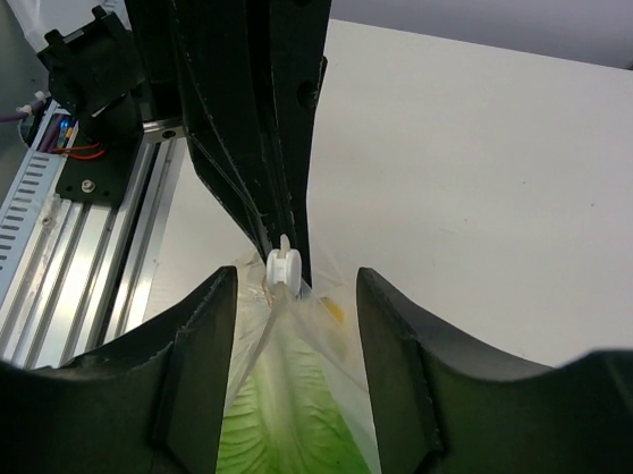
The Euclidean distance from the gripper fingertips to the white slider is 14mm.
